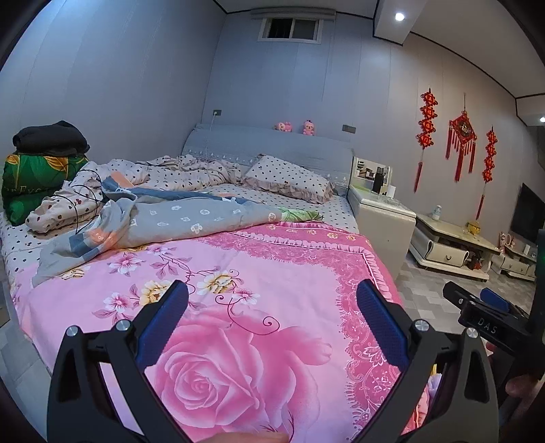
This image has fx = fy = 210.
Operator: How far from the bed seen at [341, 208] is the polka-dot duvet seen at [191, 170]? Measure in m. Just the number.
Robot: 1.3
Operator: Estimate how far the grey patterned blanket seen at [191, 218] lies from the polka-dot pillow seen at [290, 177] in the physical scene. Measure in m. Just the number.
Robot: 1.2
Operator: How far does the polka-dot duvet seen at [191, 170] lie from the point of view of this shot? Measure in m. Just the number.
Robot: 1.7
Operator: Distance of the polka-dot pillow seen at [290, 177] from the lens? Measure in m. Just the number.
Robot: 1.8
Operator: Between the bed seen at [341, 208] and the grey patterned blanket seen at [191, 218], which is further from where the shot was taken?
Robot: bed
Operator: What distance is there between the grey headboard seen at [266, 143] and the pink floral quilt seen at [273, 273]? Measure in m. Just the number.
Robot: 1.9
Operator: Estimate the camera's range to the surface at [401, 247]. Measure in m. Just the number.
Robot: 1.3
